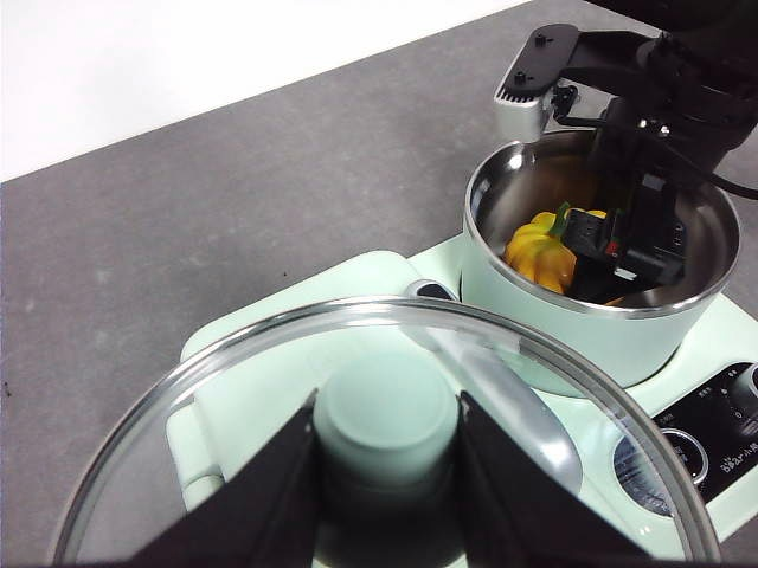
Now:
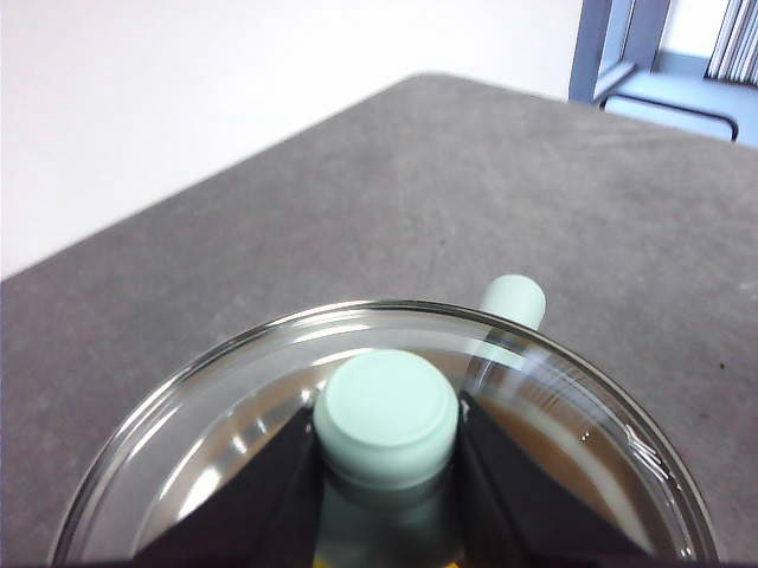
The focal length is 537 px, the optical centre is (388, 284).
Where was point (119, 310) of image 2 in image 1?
[390, 112]
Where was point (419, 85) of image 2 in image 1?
out of view
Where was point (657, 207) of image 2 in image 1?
out of view
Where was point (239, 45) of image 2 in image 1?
out of view
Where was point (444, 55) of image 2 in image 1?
out of view
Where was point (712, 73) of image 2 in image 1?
out of view
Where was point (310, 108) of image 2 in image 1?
out of view
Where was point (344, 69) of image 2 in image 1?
out of view
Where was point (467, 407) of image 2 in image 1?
on the gripper
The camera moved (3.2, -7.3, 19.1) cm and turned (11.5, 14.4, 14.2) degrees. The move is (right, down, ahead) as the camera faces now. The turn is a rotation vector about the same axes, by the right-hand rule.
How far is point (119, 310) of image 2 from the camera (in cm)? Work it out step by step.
In image 1: (390, 112)
Lens distortion: small
With the camera's turn undone = (390, 112) rotated by (-11.5, -14.4, -14.2) degrees = (226, 242)
Shift in x = 226 - 119 = 107 px
Pixels from centre = 226 - 388 = -162 px
Depth = (focal length * move right - pixels from centre * move ahead) / shift = (537 * 3.2 - (-162) * 19.1) / 107 = (1718.4 - (-3094.2)) / 107 = 4812.6 / 107 = 45.0 cm
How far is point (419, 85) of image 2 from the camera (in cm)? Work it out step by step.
In image 1: out of view, so can't triangulate
Depth by eye: about 83.0 cm
